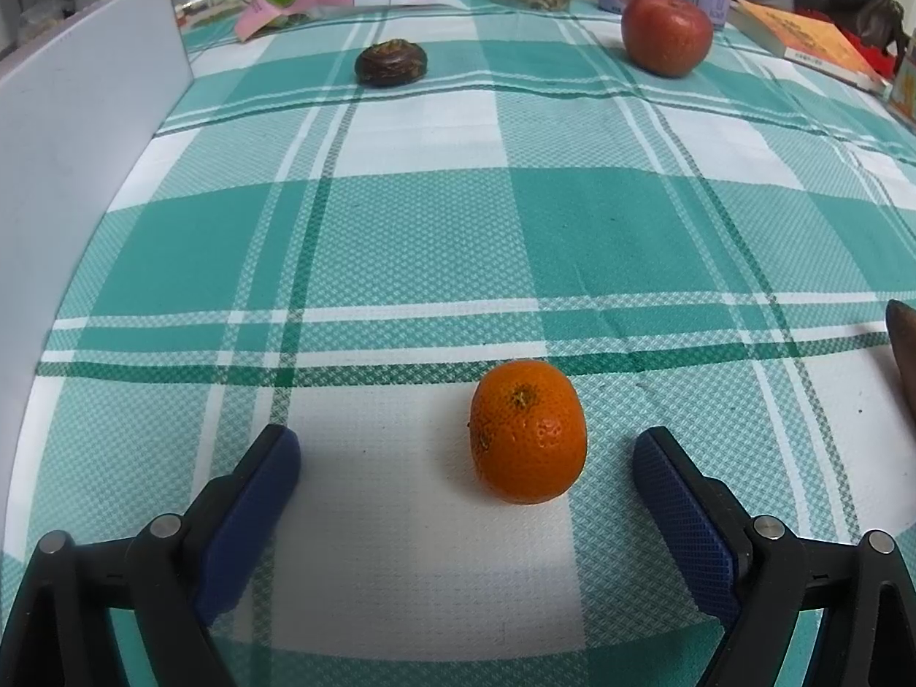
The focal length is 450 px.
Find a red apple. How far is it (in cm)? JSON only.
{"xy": [665, 29], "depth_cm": 23.4}
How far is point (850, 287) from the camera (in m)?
0.148
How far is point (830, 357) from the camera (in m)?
0.127
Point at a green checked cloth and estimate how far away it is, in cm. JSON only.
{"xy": [320, 253], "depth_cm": 15.8}
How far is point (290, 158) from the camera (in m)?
0.197
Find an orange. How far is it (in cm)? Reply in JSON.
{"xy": [527, 425], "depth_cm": 8.8}
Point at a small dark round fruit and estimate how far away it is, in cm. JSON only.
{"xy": [393, 62], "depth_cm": 23.3}
